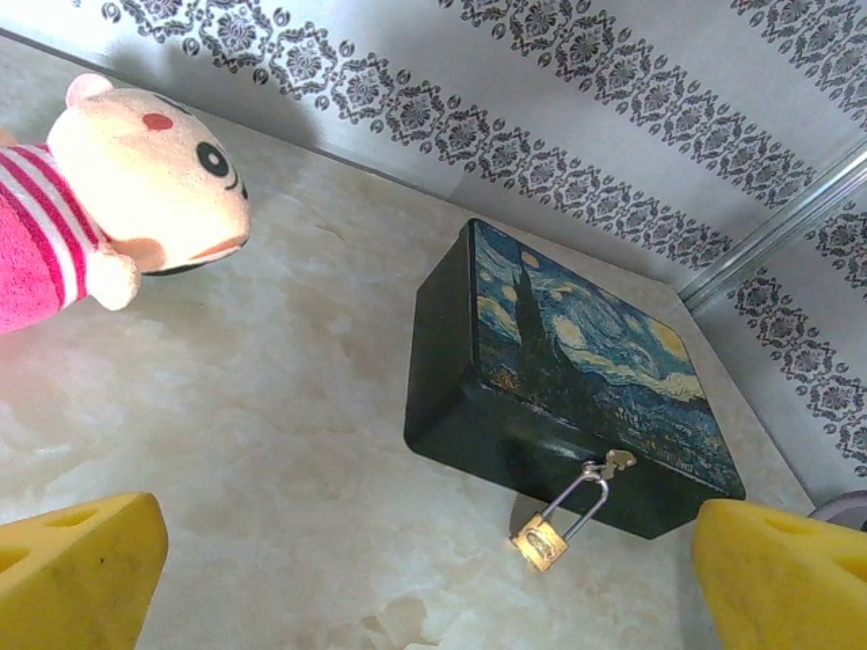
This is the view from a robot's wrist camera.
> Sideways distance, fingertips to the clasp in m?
Right: 0.123 m
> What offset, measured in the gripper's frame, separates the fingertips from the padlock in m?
Right: 0.072 m / down: 0.202 m / forward: 0.181 m
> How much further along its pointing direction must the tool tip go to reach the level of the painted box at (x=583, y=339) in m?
Approx. 0.286 m
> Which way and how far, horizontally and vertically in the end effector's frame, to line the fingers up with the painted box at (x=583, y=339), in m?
Right: 0.115 m / down: 0.109 m
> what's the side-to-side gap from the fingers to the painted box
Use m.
Right: 0.115 m
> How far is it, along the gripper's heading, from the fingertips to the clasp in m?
Approx. 0.203 m
